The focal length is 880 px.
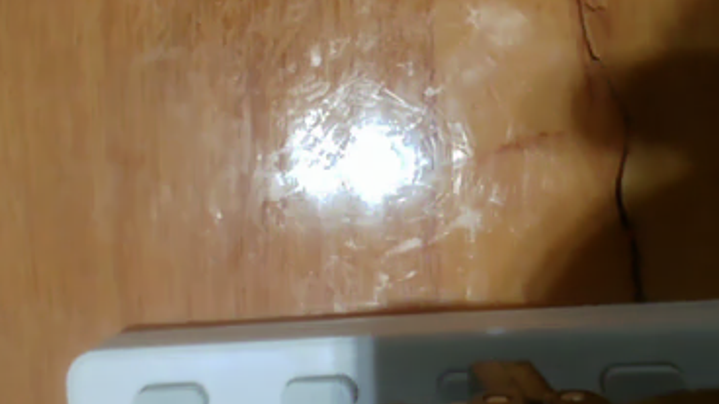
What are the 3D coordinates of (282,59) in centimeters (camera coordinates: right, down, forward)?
(-2.4, -4.4, 27.2)

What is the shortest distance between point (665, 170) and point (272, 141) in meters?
0.118

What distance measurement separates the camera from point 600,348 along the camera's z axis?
0.775 ft

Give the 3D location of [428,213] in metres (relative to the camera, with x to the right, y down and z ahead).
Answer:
(0.021, 0.004, 0.269)

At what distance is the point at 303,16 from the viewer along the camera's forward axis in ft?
0.887

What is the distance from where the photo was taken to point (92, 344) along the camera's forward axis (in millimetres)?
284

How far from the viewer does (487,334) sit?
9.46 inches

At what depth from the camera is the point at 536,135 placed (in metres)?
0.264

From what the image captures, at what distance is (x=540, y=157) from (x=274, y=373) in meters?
0.100

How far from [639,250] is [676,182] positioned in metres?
0.023

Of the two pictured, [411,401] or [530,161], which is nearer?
[411,401]

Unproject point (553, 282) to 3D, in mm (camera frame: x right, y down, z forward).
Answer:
(58, 24, 266)

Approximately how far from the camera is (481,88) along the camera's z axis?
0.870 feet

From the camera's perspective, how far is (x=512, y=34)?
0.263 metres

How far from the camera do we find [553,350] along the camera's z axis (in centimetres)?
23.8

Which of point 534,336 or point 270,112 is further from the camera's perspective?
point 270,112

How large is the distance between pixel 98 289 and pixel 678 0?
7.80 inches

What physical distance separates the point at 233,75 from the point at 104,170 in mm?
52

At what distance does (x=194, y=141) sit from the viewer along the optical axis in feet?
0.908

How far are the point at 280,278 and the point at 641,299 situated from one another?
109 mm
